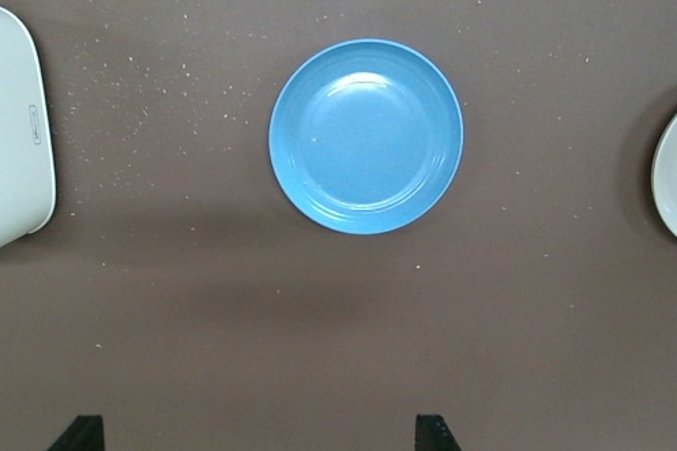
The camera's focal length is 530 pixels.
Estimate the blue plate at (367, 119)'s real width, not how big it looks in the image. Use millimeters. roughly 197 millimeters
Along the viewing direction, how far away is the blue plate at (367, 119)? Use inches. roughly 21.6 inches
